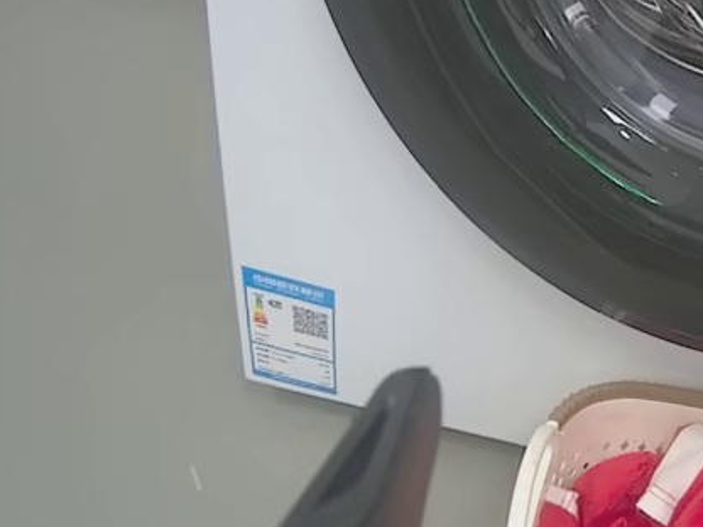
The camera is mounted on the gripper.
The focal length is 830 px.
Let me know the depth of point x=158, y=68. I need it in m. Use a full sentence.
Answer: Point x=158, y=68 appears at a camera distance of 1.158 metres.
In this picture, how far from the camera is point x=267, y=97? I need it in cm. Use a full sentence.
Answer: Measured from the camera, point x=267, y=97 is 55.1 centimetres away.
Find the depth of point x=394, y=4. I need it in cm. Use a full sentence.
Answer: Point x=394, y=4 is at a depth of 43.8 centimetres.
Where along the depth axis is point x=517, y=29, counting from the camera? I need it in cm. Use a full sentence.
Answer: Point x=517, y=29 has a depth from the camera of 43.8 centimetres.
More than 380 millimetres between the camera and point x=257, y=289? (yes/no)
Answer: Yes
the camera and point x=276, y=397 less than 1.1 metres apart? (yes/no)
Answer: Yes
